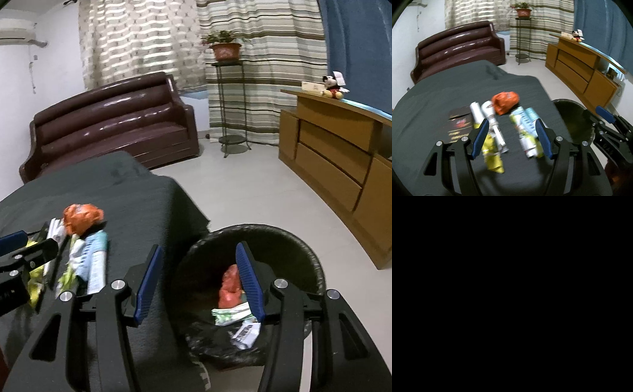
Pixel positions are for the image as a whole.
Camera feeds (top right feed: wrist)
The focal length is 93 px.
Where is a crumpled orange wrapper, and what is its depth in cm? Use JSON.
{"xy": [505, 102], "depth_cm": 18.6}
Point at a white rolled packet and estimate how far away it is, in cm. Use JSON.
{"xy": [476, 113], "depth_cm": 18.9}
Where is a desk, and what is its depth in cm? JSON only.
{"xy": [437, 90], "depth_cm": 26.4}
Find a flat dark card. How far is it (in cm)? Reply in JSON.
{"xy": [459, 120], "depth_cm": 16.2}
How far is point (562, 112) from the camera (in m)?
0.385
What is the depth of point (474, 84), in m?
0.279
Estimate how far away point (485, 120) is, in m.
0.108
